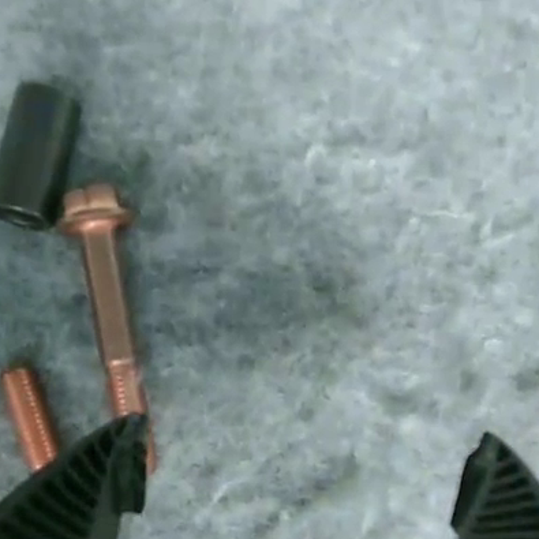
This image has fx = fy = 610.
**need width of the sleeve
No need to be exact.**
2 cm

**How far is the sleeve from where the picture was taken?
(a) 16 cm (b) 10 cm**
(a)

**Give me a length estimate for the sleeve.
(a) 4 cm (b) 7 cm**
(a)

